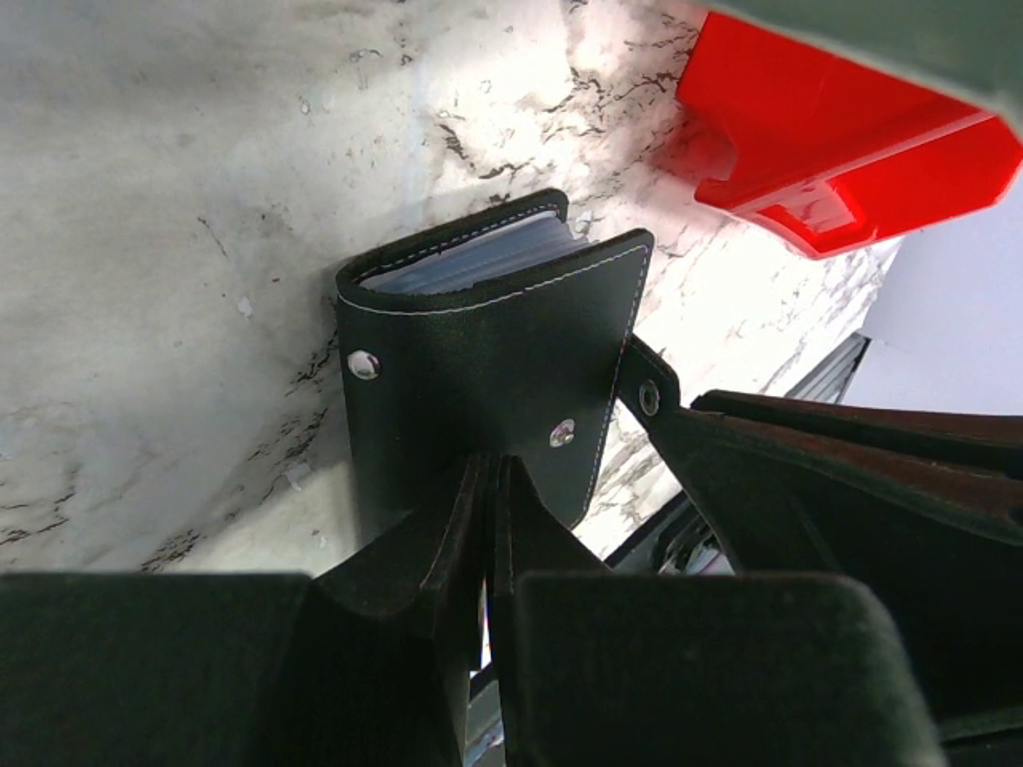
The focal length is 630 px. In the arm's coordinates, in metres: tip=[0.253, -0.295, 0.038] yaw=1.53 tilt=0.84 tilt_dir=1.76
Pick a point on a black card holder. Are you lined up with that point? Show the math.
Black card holder: at (502, 366)
Where the gripper would land, going straight down: (416, 419)
Offset right in the picture ≈ 0.006 m
Offset up in the picture ≈ 0.027 m
Picture right, in the arm's axes = (cos(yaw), sin(yaw)) = (cos(1.53), sin(1.53)) = (0.041, 0.999)
Picture up, in the arm's axes = (-sin(yaw), cos(yaw)) = (-0.999, 0.041)
Move = offset right × picture right + offset up × picture up = 0.006 × (0.041, 0.999) + 0.027 × (-0.999, 0.041) = (-0.027, 0.007) m
Goal = tip + move = (0.253, -0.295) + (-0.027, 0.007) = (0.226, -0.288) m
Length of the move = √((-0.027)² + 0.007²) = 0.028 m
Lined up (within 0.02 m)? 0.028 ≥ 0.02, so no
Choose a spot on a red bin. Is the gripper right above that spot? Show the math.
Red bin: at (854, 155)
Where the gripper would land, going straight down: (416, 419)
Offset right in the picture ≈ 0.091 m
Offset up in the picture ≈ 0.059 m
Picture right, in the arm's axes = (cos(yaw), sin(yaw)) = (cos(1.53), sin(1.53)) = (0.041, 0.999)
Picture up, in the arm's axes = (-sin(yaw), cos(yaw)) = (-0.999, 0.041)
Move = offset right × picture right + offset up × picture up = 0.091 × (0.041, 0.999) + 0.059 × (-0.999, 0.041) = (-0.055, 0.093) m
Goal = tip + move = (0.253, -0.295) + (-0.055, 0.093) = (0.198, -0.202) m
Length of the move = √((-0.055)² + 0.093²) = 0.108 m
Lined up (within 0.02 m)? 0.108 ≥ 0.02, so no
